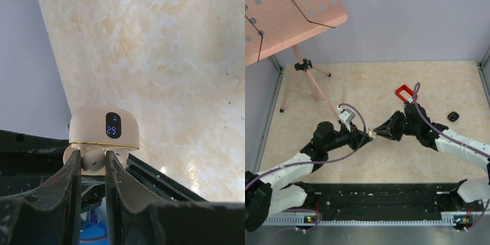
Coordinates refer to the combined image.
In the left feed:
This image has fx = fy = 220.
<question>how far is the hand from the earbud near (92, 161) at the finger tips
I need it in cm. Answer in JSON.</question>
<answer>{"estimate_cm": 0.8}</answer>
